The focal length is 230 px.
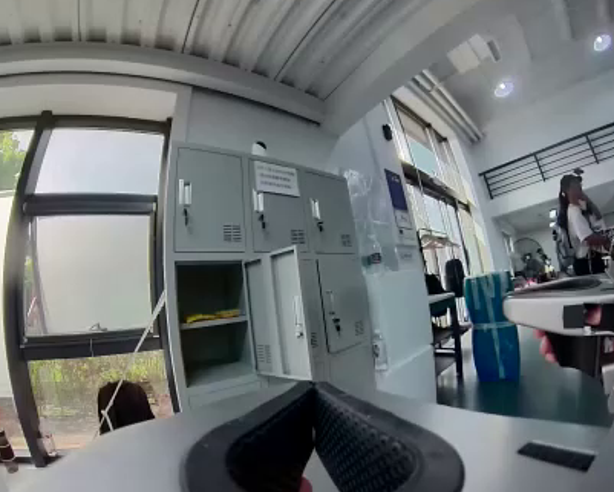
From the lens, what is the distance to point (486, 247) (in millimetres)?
4596

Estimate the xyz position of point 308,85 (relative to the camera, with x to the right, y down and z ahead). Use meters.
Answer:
(0.012, -1.400, 1.820)

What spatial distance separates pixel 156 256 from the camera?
1.242m

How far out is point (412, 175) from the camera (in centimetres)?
347.3

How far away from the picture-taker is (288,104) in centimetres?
175.6

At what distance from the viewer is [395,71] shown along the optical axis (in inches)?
58.15

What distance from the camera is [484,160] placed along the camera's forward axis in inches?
215.45

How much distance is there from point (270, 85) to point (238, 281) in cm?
160.4

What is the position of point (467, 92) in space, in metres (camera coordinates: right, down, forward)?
(3.872, -3.839, 4.496)

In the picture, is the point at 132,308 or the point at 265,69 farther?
the point at 265,69

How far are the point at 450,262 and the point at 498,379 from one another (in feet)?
6.410

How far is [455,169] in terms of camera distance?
5.300 meters

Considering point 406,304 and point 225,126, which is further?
point 225,126

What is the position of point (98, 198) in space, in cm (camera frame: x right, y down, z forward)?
(-126.3, -31.9, 112.9)

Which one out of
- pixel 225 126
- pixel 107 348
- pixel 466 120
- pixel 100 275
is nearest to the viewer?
pixel 107 348

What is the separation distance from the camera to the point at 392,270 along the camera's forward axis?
1.349 m

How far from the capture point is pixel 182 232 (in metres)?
0.738

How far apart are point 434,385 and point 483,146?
7.113 meters

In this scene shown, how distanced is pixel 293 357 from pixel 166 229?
1.946 feet

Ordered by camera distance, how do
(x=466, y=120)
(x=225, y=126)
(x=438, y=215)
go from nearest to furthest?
1. (x=225, y=126)
2. (x=438, y=215)
3. (x=466, y=120)

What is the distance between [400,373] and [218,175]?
127.4 cm

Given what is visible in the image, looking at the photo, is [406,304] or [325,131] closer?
[406,304]

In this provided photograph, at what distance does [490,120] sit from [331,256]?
7.402 meters
